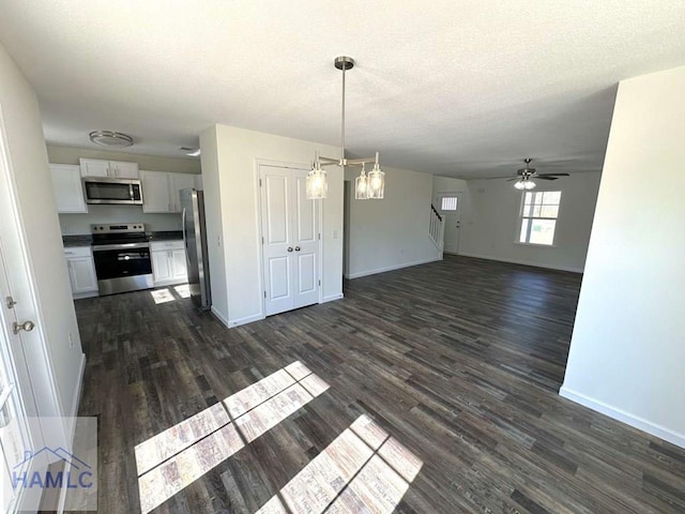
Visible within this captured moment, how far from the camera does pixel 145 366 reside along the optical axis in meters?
2.69

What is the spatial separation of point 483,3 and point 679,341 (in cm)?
247

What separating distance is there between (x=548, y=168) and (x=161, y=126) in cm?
749

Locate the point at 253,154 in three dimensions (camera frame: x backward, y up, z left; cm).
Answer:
(-339, 127, 111)

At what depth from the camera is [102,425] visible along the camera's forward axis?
6.51 feet

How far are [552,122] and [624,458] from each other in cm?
296

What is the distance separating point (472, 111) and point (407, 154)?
2235mm

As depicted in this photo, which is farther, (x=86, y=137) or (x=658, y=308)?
(x=86, y=137)

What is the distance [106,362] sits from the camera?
275cm

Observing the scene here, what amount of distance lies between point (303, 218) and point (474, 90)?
2612 mm

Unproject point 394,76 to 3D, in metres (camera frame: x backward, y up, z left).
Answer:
(-1.92, 1.27, -0.37)

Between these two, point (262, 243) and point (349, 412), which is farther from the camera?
point (262, 243)

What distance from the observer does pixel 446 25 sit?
4.49 ft

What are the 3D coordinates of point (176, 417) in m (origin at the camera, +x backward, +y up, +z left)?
(-2.08, -1.22, 1.27)

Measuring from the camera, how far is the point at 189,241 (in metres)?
4.29

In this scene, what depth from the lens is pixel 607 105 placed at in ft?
7.72

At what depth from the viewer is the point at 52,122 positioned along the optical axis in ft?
10.1

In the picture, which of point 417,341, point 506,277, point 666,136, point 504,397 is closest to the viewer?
point 666,136

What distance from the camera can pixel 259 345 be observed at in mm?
3146

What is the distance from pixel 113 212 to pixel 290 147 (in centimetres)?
380

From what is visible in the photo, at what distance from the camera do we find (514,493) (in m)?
1.56

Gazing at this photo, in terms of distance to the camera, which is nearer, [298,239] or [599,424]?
[599,424]

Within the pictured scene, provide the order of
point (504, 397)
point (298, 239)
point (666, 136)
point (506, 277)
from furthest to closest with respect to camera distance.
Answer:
1. point (506, 277)
2. point (298, 239)
3. point (504, 397)
4. point (666, 136)
